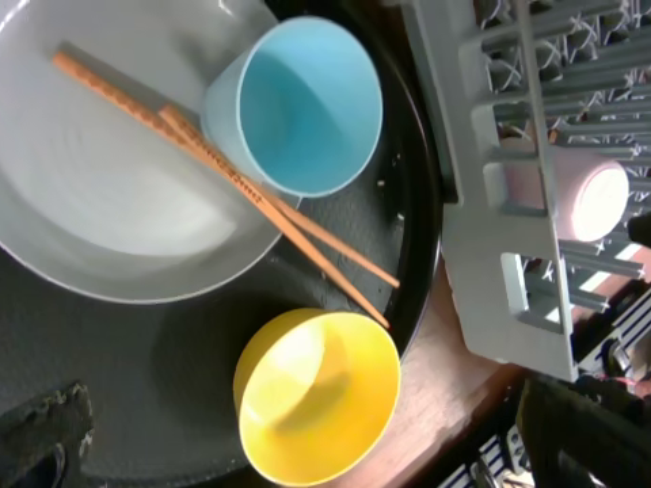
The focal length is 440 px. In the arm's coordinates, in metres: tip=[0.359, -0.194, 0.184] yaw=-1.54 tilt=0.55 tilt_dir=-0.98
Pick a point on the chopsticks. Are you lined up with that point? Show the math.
Chopsticks: pixel (179, 136)
Where the gripper would land: (159, 249)
Gap right in the picture ≈ 0.012 m
Gap up in the picture ≈ 0.066 m
Picture right, in the arm's axes = (cos(yaw), sin(yaw)) = (cos(-1.54), sin(-1.54)) = (0.031, -1.000)
Picture up, in the arm's axes = (-sin(yaw), cos(yaw)) = (1.000, 0.031)
Move = gap right · picture right + gap up · picture up = 0.012 · (0.031, -1.000) + 0.066 · (1.000, 0.031) = (0.066, -0.010) m
New position = tip + move = (0.359, -0.194) + (0.066, -0.010) = (0.425, -0.204) m
Distance to move = √(0.066² + (-0.010)²) = 0.067 m
Lined up (within 0.02 m)? 0.067 ≥ 0.02, so no
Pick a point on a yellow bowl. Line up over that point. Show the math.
Yellow bowl: pixel (315, 393)
Where the gripper would land: (159, 249)
Gap right in the picture ≈ 0.109 m
Gap up in the picture ≈ -0.120 m
Picture right, in the arm's axes = (cos(yaw), sin(yaw)) = (cos(-1.54), sin(-1.54)) = (0.031, -1.000)
Picture up, in the arm's axes = (-sin(yaw), cos(yaw)) = (1.000, 0.031)
Move = gap right · picture right + gap up · picture up = 0.109 · (0.031, -1.000) + (-0.120) · (1.000, 0.031) = (-0.117, -0.113) m
New position = tip + move = (0.359, -0.194) + (-0.117, -0.113) = (0.242, -0.307) m
Distance to move = √((-0.117)² + (-0.113)²) = 0.163 m
Lined up before the move (within 0.02 m)? 0.163 ≥ 0.02, so no
